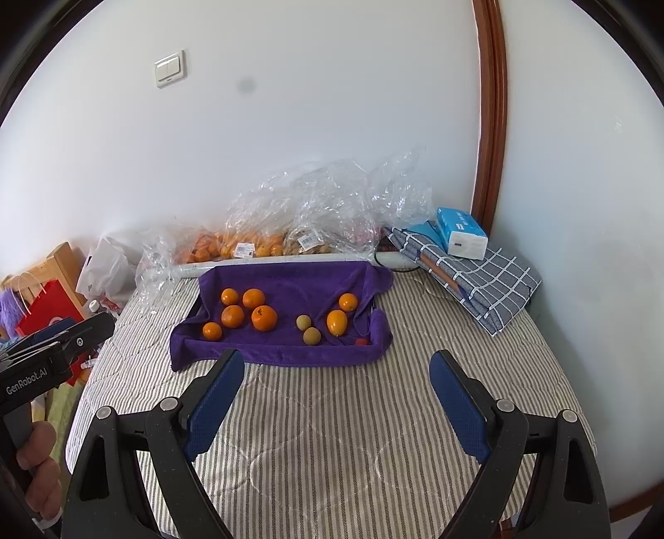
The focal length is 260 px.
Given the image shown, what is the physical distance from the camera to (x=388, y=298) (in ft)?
1.519

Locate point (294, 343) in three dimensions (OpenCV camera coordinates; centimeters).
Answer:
(-6.5, 9.6, 38.7)

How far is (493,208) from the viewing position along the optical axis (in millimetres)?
601

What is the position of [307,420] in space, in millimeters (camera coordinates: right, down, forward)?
(-38, 177, 291)

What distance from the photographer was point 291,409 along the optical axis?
0.307 m

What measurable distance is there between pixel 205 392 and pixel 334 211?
1.707 feet

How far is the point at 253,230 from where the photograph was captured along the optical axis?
0.596 meters

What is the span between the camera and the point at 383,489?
214mm

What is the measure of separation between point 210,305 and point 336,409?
30.5 cm

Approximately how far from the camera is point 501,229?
23.21 inches

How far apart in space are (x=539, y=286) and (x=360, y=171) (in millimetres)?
479

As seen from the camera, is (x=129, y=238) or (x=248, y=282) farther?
(x=129, y=238)

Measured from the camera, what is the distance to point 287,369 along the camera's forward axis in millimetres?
357

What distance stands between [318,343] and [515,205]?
1.891 feet

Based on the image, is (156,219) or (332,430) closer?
(332,430)

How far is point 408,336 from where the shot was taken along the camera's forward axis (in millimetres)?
392

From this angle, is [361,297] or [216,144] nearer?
[361,297]

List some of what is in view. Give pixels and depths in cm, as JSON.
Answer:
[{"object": "blue tissue box", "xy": [461, 239], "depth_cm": 47.2}, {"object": "tiny red fruit", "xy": [362, 342], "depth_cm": 35.9}, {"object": "purple towel", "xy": [291, 278], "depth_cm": 50.6}, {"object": "largest", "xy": [264, 318], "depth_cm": 39.2}]
